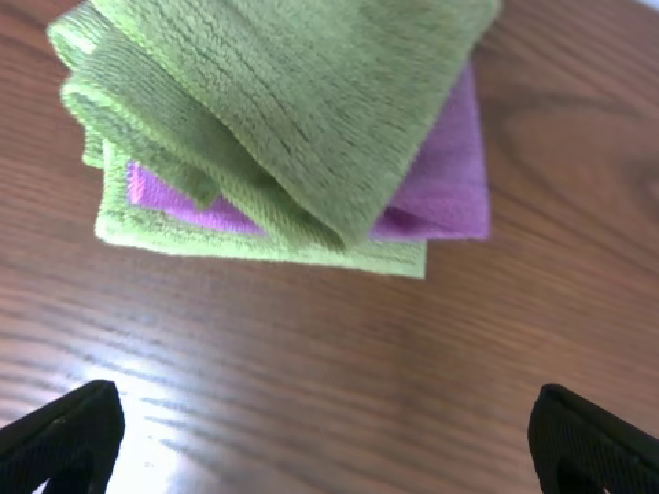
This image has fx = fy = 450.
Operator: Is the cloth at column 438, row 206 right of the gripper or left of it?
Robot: Right
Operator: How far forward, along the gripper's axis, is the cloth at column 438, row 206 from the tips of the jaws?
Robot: 4.5 in
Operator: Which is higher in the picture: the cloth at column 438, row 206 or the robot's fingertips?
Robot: The cloth at column 438, row 206
